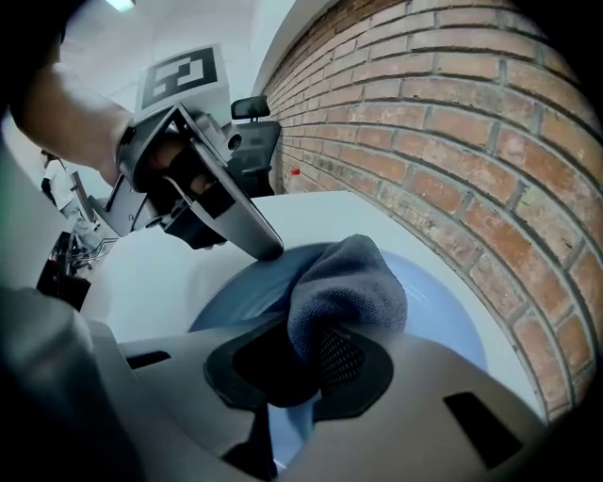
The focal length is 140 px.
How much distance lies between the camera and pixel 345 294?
8.6 cm

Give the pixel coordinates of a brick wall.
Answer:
[453, 113]

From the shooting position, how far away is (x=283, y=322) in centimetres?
8.7

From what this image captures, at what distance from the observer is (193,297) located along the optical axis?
0.132 m

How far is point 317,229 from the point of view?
0.248 meters

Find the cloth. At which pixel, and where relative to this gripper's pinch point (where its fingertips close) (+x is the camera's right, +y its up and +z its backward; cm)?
(350, 283), offset (4.2, 2.4, 1.4)

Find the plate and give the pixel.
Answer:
(453, 307)

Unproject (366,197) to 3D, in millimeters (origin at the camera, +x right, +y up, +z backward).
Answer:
(177, 121, -353)

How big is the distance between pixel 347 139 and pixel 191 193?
44.7 cm

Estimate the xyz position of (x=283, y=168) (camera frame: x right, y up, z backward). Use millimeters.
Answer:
(-130, 559, -992)

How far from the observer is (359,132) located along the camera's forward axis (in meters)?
0.311

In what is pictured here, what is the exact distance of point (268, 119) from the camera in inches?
45.34

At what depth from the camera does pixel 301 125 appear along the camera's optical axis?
0.587 m

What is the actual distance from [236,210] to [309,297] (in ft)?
0.249

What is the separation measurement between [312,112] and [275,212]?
54.2 cm

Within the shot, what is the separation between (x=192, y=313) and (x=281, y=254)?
115 millimetres

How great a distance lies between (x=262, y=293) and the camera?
0.123 metres

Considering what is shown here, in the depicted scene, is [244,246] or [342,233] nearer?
[244,246]

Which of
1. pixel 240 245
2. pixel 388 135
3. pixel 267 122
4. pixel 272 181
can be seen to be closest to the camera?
pixel 240 245

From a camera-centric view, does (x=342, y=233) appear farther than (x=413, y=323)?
Yes
